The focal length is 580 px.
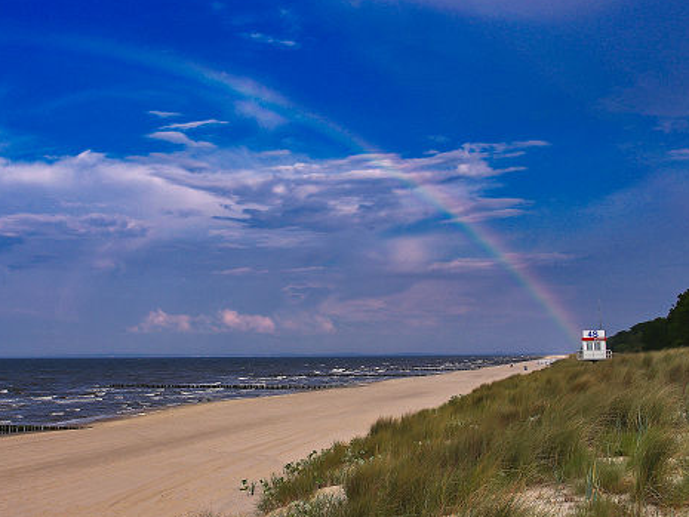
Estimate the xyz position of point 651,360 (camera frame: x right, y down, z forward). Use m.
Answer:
(12.80, 4.30, 24.27)

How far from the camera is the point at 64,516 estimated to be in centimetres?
981

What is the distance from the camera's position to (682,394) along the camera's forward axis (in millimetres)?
11665

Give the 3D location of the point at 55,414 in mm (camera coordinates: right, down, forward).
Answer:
(-17011, 9182, 33433)

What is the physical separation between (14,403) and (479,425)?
4188 centimetres

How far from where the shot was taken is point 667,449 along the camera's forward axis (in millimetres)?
6673

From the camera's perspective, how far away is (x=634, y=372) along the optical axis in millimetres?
18077

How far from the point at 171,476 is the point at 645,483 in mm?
10459

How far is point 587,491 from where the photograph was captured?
226 inches

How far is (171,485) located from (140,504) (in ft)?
5.44

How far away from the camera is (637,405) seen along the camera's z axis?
9.52 metres

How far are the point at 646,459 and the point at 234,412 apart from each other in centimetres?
2613

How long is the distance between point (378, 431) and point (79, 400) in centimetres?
3678

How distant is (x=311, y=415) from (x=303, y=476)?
18.1 metres

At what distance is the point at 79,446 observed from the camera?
60.2 ft

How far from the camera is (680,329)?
2066 inches

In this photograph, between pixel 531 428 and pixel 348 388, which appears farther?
pixel 348 388

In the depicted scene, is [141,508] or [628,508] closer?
[628,508]

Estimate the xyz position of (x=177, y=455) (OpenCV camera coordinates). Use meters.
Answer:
(-4.76, 5.61, 16.20)

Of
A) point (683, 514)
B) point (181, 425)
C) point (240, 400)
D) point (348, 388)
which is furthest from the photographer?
point (348, 388)

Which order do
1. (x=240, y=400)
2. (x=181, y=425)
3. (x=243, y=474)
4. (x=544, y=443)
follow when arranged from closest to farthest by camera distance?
1. (x=544, y=443)
2. (x=243, y=474)
3. (x=181, y=425)
4. (x=240, y=400)

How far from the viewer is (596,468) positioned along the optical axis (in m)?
6.45

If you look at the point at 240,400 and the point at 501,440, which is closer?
the point at 501,440
